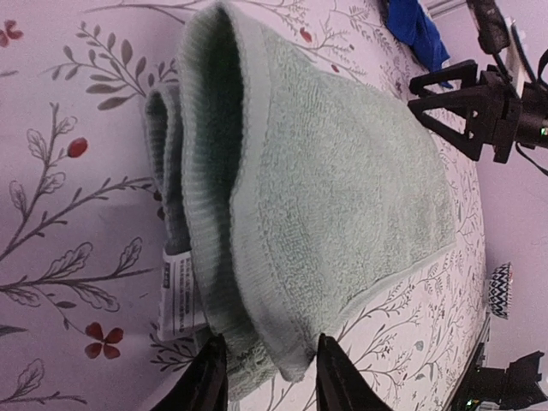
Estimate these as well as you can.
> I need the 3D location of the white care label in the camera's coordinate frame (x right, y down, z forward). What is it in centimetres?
(-3.0, 4.0, 9.0)
